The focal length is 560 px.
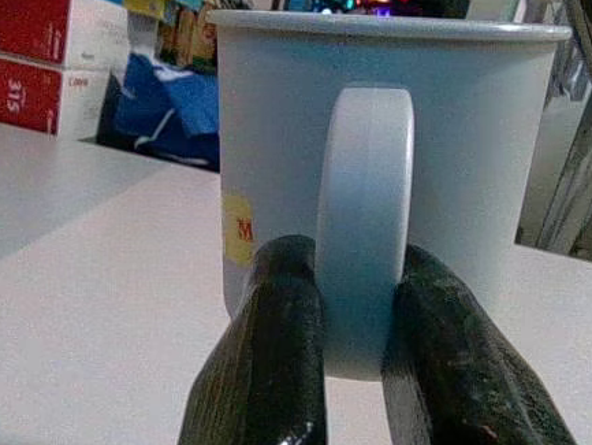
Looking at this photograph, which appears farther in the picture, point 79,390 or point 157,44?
point 157,44

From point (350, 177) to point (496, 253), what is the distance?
0.06 m

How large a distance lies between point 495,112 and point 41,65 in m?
0.79

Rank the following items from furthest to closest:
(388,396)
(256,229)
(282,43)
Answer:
(256,229)
(282,43)
(388,396)

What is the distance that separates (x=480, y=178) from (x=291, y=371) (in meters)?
0.07

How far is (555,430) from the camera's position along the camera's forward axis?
0.198 feet

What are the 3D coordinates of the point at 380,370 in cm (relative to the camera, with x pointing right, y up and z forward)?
(1.3, -2.3, 8.7)

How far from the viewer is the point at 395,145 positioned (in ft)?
0.28

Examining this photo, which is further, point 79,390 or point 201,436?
point 79,390

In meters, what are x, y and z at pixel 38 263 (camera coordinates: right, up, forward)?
(-0.171, -0.028, 0.373)

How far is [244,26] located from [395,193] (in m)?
0.05

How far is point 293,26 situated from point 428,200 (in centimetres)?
4.3

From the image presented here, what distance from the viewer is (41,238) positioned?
0.42m

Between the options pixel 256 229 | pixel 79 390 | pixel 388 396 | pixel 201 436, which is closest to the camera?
pixel 201 436

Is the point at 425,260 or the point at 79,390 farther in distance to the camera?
the point at 79,390

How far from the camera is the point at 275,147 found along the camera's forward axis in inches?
4.57

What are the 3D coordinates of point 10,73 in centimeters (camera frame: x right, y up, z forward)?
(-39.5, 20.6, 77.3)

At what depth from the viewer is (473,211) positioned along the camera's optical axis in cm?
11.6

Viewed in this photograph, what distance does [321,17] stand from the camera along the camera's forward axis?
0.10m

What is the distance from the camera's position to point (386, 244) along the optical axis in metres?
0.08

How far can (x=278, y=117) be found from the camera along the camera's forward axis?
113 millimetres

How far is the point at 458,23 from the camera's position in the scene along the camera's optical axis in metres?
0.10

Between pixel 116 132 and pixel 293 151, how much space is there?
0.90 m
